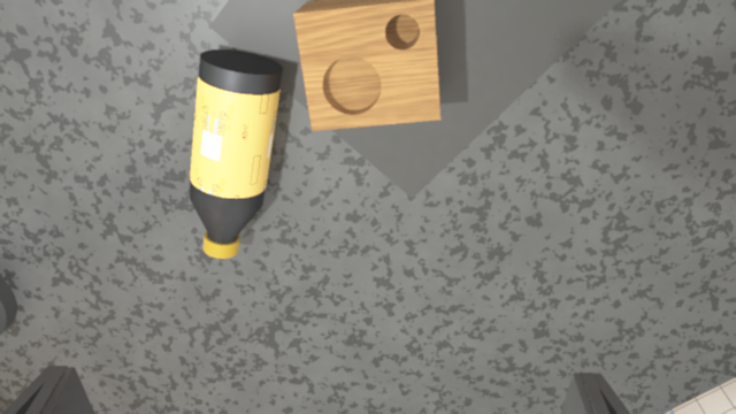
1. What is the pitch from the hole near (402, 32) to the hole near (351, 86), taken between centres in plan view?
50 mm
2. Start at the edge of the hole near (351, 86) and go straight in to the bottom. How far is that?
12 mm
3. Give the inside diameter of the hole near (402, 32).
23 mm
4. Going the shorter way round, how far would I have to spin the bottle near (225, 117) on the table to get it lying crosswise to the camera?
78 deg
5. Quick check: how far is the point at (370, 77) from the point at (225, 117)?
108 mm
